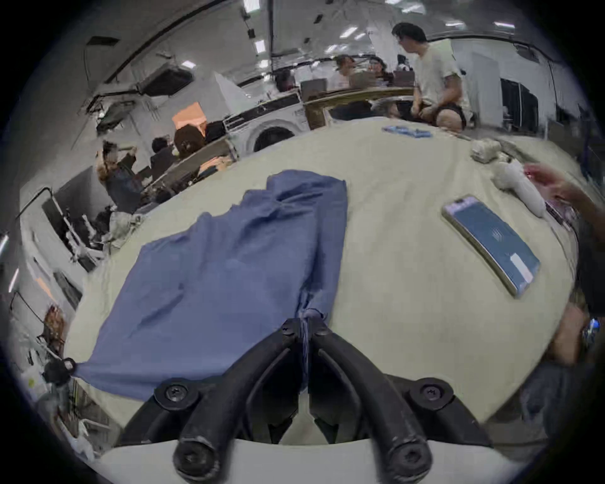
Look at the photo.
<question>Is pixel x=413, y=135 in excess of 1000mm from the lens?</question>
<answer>no</answer>
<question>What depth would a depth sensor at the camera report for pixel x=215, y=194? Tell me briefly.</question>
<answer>The range from the camera to pixel x=215, y=194 is 516mm.</answer>
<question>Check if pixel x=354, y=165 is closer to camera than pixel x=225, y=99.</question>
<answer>yes</answer>
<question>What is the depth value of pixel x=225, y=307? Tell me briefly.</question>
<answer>From where the picture was taken, pixel x=225, y=307 is about 154mm away.</answer>
